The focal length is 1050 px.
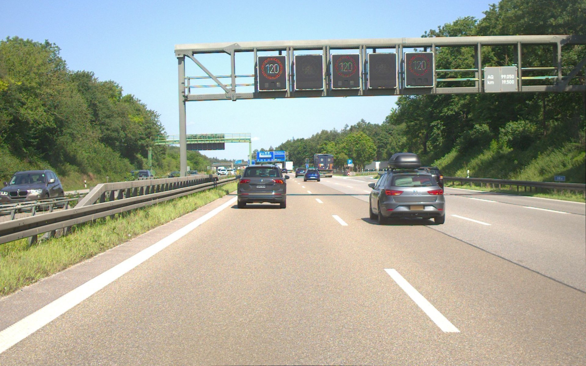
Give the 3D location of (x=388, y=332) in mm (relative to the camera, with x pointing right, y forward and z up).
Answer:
(894, 9622, -1400)

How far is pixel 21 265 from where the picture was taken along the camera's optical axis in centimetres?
1306

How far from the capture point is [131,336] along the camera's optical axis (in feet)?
30.7

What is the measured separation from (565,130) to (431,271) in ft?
217

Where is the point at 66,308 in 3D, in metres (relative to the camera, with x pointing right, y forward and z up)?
(-2.39, 11.12, -1.36)

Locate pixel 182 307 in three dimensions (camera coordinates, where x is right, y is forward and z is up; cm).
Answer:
(-117, 1126, -137)

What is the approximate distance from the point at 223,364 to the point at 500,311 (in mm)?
4099

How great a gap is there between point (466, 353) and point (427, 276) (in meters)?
5.87

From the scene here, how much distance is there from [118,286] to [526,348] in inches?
238

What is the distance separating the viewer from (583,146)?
7085cm

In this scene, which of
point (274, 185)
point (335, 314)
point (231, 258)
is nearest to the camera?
point (335, 314)

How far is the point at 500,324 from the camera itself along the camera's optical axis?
10.1 meters

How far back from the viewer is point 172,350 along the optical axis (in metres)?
8.60

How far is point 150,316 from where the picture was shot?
415 inches

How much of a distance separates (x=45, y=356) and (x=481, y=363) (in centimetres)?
345

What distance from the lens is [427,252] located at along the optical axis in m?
18.3

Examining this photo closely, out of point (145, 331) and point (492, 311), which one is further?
point (492, 311)

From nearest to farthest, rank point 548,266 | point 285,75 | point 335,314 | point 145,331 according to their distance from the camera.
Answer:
1. point 145,331
2. point 335,314
3. point 548,266
4. point 285,75

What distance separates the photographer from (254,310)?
1104cm

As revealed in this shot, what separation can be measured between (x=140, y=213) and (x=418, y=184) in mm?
6823

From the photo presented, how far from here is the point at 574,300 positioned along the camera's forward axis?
11853 millimetres

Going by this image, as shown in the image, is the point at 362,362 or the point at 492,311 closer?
the point at 362,362

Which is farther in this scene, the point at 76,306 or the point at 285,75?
the point at 285,75
